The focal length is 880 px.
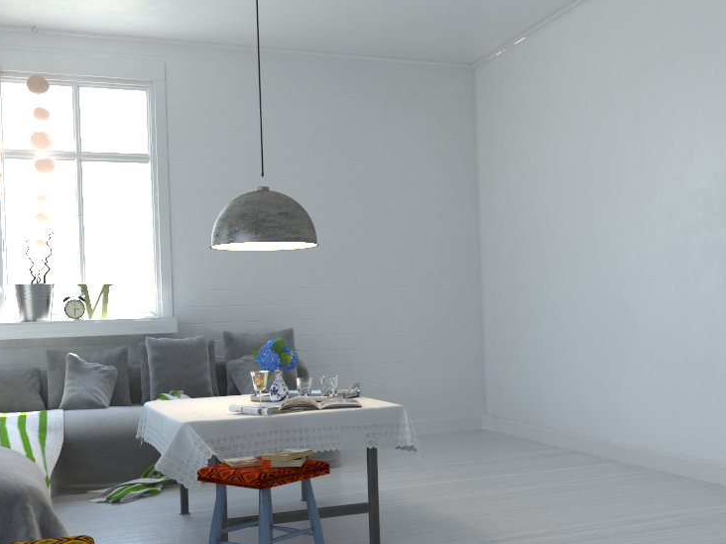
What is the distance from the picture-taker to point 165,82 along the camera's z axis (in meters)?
7.95

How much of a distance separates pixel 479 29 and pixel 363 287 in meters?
2.59

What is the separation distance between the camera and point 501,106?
27.6ft

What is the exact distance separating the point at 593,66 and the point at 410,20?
5.32ft

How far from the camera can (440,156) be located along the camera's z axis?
28.9 ft

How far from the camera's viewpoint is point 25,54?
7574 millimetres

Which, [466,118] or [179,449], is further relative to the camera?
[466,118]

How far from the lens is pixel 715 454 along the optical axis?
5668mm

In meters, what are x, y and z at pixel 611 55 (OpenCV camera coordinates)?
(1.91, -1.66, 6.75)

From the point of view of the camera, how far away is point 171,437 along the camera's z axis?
4.35 meters

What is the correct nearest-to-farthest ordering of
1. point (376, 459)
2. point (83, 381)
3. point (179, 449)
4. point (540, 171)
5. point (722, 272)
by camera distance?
point (179, 449), point (376, 459), point (722, 272), point (83, 381), point (540, 171)

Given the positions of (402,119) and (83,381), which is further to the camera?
(402,119)

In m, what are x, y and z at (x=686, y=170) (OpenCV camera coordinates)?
(2.21, -0.69, 5.94)

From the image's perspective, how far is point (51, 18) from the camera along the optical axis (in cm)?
735

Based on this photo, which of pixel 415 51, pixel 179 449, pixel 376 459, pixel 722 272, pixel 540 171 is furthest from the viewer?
pixel 415 51

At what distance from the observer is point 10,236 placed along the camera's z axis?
7.52m

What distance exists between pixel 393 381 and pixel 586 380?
2.10 meters

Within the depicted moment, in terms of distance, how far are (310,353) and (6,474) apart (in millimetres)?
4233

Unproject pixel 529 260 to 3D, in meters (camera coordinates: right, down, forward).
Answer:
(1.51, -0.11, 7.95)

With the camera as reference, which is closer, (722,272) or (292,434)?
(292,434)

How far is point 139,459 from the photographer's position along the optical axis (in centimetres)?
634

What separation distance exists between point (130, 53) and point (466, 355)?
421 centimetres

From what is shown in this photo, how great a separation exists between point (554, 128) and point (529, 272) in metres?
1.31
